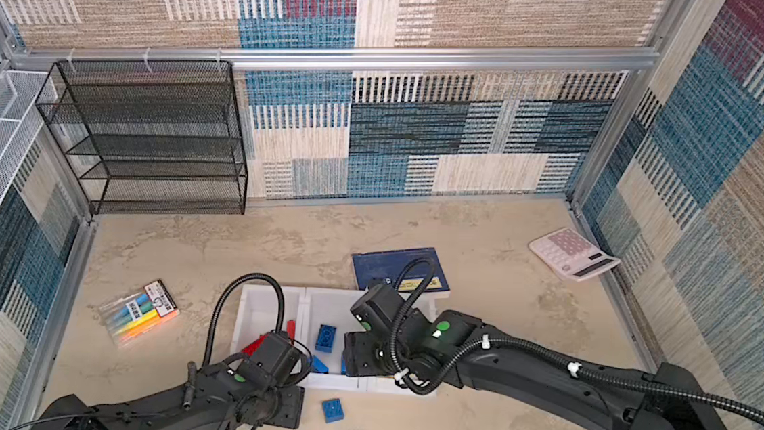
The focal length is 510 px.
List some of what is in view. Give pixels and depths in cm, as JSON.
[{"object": "blue small lego brick", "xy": [333, 409], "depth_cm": 89.0}, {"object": "black wire shelf rack", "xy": [135, 135], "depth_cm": 111.2}, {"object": "pink calculator", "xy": [579, 259], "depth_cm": 108.8}]
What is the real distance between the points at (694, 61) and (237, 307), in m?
0.904
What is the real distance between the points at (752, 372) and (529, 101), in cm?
61.5
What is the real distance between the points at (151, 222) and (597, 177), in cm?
103.8
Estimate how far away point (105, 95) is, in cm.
103.2
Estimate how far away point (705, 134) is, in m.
0.859
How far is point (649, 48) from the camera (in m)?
0.947
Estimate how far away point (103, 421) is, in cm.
48.2
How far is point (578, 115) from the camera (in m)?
1.097
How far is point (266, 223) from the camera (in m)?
1.187
